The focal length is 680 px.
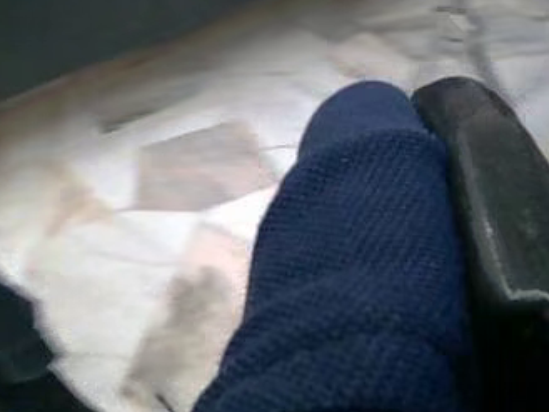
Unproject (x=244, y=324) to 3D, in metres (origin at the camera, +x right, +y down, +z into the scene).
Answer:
(-0.003, 0.011, 0.066)

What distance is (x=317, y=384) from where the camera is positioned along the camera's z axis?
6.6cm

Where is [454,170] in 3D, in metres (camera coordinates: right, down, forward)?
(0.019, -0.004, 0.069)

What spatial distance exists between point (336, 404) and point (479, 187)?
2.5 centimetres

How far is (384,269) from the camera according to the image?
0.061 m

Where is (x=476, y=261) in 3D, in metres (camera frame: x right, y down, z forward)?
(0.019, 0.005, 0.062)

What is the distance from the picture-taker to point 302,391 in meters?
0.066

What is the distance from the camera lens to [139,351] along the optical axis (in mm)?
1076

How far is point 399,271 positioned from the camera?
0.198ft

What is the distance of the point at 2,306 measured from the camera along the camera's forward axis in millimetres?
623

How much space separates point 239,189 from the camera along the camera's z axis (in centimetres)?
129.2

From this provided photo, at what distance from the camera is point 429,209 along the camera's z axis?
64mm

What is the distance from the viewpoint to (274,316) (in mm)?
64
